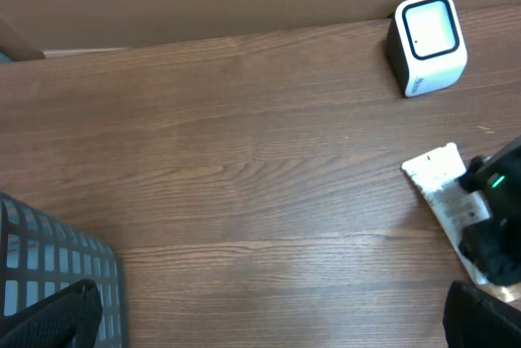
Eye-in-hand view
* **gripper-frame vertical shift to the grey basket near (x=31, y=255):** 112 mm down.
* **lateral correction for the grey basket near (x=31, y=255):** Left.
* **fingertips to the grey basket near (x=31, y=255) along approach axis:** 158 mm.
